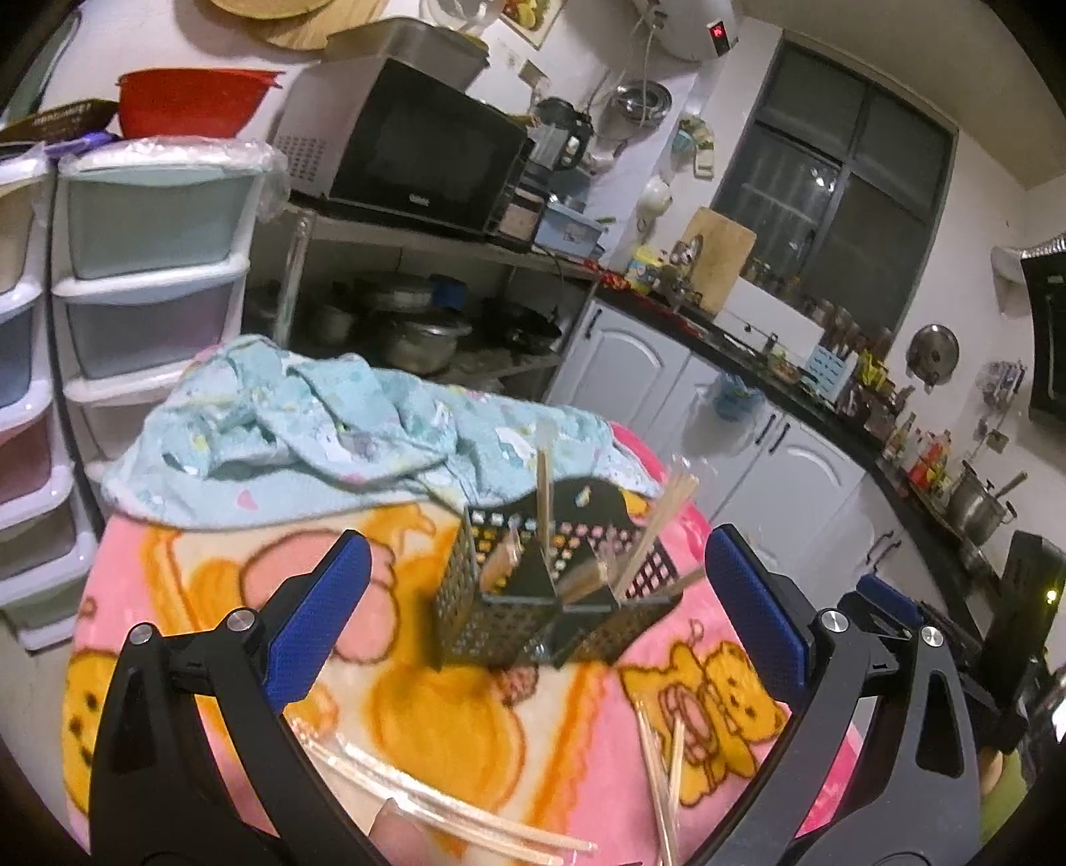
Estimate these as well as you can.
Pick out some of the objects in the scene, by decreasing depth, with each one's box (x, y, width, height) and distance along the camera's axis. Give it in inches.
- wooden cutting board: [682, 207, 74, 106], 64.9 in
- metal pot lid: [610, 80, 62, 45], 51.5 in
- metal pot lid: [394, 310, 78, 28], 36.5 in
- metal cooking pot: [382, 311, 90, 64], 35.9 in
- black microwave oven: [273, 55, 253, 183], 19.6 in
- light blue blanket: [103, 336, 555, 194], 14.1 in
- wooden chopstick: [648, 566, 58, 32], 11.6 in

